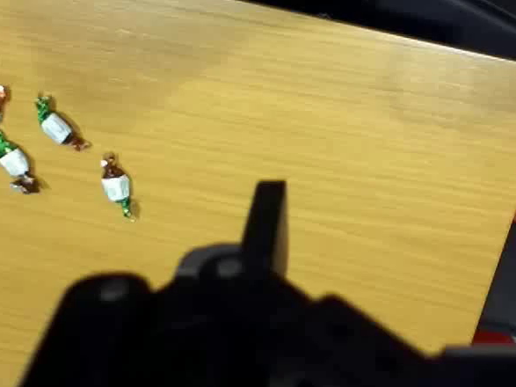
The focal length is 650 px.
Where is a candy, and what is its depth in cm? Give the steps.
Position in the image: (54, 126)
Opposite edges: (36, 103), (78, 150)
Apparent span = √((78 − 36)² + (150 − 103)²) = 63 px
True span ≈ 5.2 cm
Depth = focal length × true span ÷ apparent span = 650 × 5.2 ÷ 63 = 53.7 cm
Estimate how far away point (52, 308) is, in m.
0.610
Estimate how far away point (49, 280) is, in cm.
59.9
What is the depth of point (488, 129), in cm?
56.1
